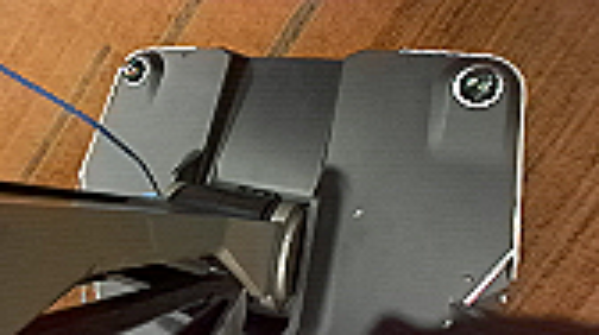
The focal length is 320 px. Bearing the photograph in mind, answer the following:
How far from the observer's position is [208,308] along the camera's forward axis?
0.875 feet

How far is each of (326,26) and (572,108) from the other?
1.722 feet

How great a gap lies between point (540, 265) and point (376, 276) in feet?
1.300

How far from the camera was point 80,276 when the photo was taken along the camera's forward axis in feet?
0.506

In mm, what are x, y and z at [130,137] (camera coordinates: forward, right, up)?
(533, -279, 50)

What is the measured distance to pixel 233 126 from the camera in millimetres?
520

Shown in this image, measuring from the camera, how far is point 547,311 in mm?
555

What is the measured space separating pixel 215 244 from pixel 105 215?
9.4 cm

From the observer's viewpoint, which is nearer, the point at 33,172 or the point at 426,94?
the point at 426,94

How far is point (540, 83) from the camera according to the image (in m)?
0.615

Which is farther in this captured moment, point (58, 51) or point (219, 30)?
point (58, 51)

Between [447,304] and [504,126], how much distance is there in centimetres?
21.8

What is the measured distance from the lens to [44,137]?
105.1 cm

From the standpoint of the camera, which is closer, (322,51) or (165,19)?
(322,51)

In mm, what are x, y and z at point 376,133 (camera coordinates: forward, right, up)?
(419, 101, 44)

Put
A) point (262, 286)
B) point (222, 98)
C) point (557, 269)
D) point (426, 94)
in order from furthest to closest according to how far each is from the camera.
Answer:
point (557, 269), point (222, 98), point (426, 94), point (262, 286)

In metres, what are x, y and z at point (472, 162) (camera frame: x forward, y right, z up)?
(0.384, 0.207, 0.006)

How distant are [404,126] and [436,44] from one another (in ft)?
1.251

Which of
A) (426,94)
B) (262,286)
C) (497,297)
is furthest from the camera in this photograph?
(426,94)

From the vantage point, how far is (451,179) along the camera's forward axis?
385 mm

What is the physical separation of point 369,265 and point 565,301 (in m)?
0.434

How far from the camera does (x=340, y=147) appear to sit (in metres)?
0.423

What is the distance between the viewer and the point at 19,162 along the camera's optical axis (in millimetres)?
1070
